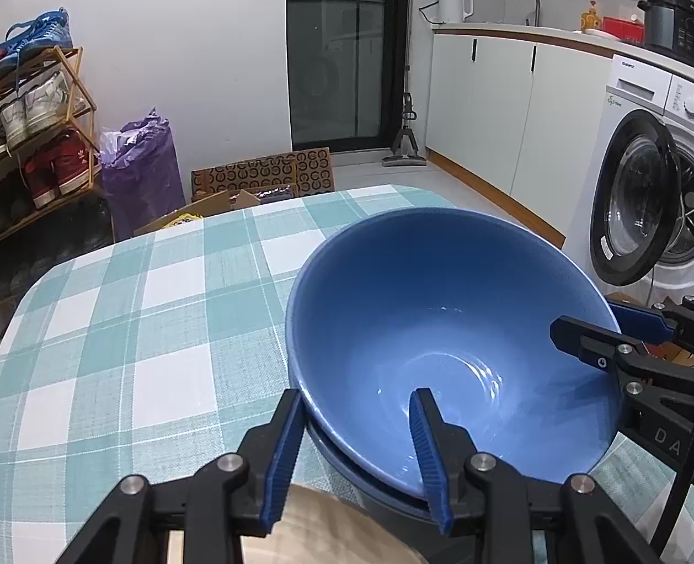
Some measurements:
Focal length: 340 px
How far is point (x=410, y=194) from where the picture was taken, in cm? 52.0
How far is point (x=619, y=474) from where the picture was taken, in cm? 16.2
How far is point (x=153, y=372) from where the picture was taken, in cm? 25.4
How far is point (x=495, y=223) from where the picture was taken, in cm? 19.9
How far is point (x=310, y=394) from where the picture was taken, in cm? 11.7
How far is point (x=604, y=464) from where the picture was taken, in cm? 17.2
